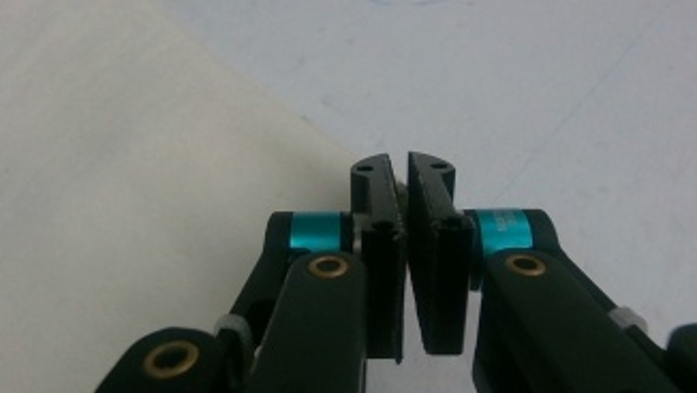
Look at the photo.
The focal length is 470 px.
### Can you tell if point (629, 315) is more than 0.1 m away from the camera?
No.

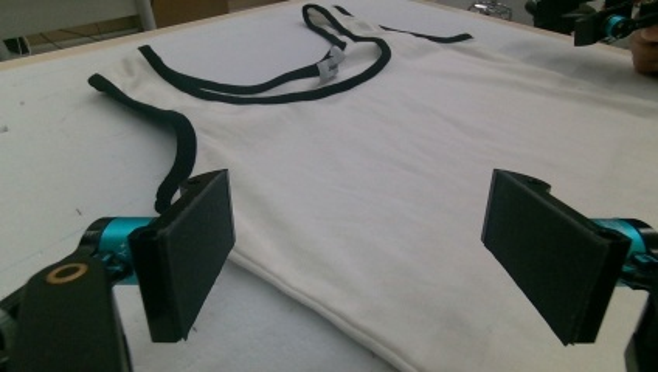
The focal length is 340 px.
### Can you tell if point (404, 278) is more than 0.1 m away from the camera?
Yes.

